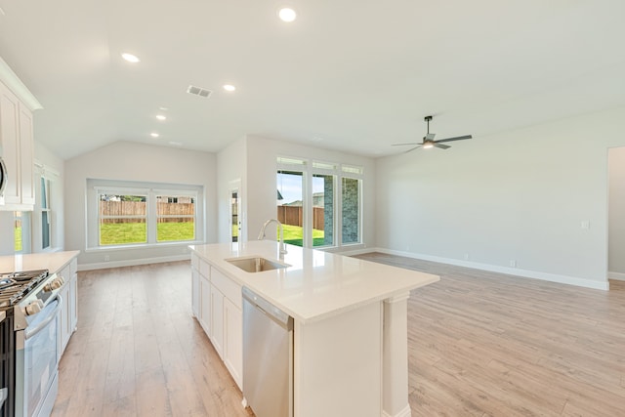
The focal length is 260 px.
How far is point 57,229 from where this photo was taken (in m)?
5.12

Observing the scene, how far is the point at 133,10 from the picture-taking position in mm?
2076

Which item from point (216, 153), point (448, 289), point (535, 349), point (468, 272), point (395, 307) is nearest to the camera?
point (395, 307)

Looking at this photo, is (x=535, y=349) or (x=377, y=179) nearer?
(x=535, y=349)

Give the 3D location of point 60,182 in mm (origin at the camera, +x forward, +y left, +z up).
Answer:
(5289, 5098, 532)

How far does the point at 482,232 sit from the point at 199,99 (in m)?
6.07

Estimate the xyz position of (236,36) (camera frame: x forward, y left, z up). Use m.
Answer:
(2.40, 0.69, 1.58)

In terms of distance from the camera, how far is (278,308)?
1325 mm

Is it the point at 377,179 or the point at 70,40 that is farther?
the point at 377,179

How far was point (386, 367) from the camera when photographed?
1609 millimetres

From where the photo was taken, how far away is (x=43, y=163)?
428 cm

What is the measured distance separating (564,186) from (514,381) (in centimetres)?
432

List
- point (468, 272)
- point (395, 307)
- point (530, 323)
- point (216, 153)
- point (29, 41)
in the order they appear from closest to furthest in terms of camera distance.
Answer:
point (395, 307) → point (29, 41) → point (530, 323) → point (468, 272) → point (216, 153)

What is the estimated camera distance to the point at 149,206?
6.67 m

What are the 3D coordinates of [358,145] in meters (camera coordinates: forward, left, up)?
(6.61, -1.17, 1.58)

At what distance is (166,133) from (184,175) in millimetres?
1548

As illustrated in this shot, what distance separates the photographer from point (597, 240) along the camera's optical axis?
4379 millimetres

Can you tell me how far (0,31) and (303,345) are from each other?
9.88 feet

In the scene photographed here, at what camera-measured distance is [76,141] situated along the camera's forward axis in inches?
186

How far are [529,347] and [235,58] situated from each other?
163 inches

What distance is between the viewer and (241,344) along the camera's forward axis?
1.84m

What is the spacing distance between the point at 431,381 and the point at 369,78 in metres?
3.15
